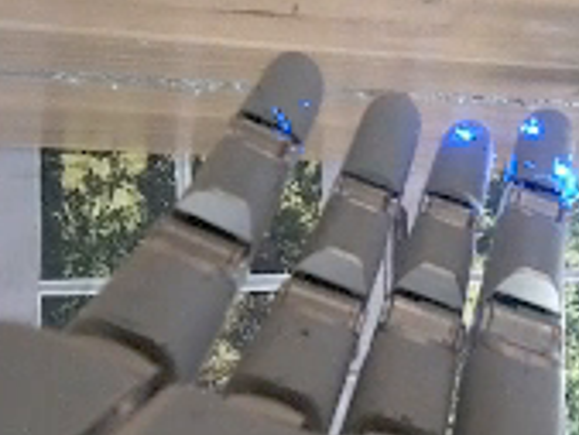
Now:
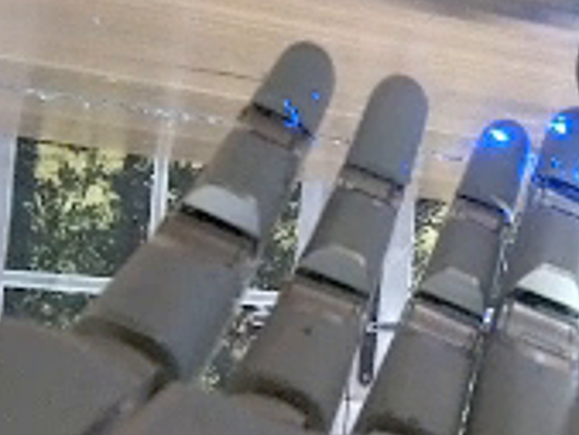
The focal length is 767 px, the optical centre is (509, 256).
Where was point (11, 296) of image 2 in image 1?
[49, 305]
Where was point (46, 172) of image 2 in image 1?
[72, 181]
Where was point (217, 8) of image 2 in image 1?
out of view
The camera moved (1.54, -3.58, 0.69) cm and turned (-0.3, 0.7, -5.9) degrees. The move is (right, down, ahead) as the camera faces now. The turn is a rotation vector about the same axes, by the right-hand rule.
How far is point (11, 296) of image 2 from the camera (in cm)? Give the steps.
In image 1: (49, 305)
Lens distortion: small
Corrected for the turn = (49, 305) rotated by (0.3, -0.7, 5.9) degrees = (34, 253)
Parallax in y = 253 - 296 = -43 px
Pixels from centre = 253 - 256 = -3 px
Depth = (focal length * move down - pixels from centre * move ahead) / parallax = (767 * (-3.58) - (-3) * 0.69) / (-43) = (-2745.86 - (-2.07)) / (-43) = -2743.79 / (-43) = 63.8 cm
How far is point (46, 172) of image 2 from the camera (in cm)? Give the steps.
In image 1: (72, 181)
Lens distortion: small, but non-square pixels can throw off triangulation
Depth ≈ 63.4 cm
